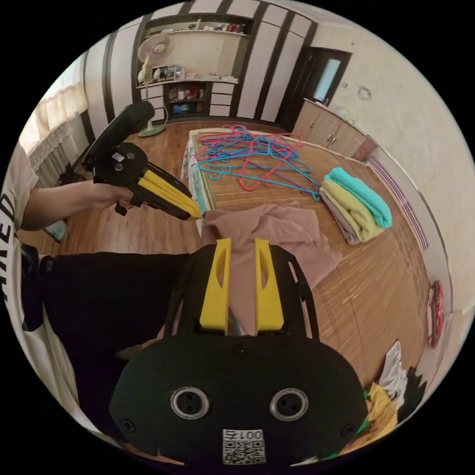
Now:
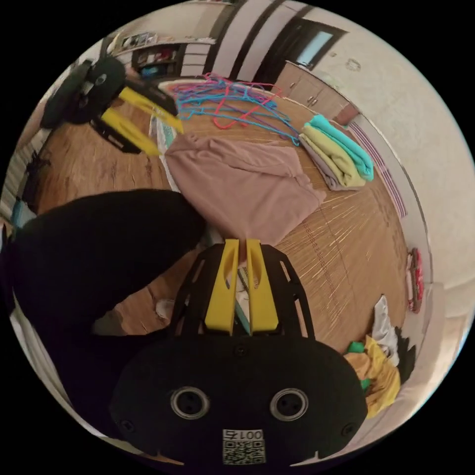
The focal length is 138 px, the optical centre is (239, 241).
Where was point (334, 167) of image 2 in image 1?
[352, 222]
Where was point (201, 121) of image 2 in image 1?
[229, 182]
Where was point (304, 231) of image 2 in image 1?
[318, 293]
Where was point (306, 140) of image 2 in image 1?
[325, 194]
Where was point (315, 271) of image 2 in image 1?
[325, 330]
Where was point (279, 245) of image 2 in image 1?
hidden
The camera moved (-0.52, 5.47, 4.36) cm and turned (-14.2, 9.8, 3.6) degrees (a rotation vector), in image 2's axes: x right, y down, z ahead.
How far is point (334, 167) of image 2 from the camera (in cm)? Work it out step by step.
Match in image 1: (352, 222)
Lens distortion: too large to triangulate
Depth ~ 33.1 cm
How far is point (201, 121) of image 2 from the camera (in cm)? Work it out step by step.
Match in image 1: (229, 182)
Lens distortion: too large to triangulate
Depth ~ 27.2 cm
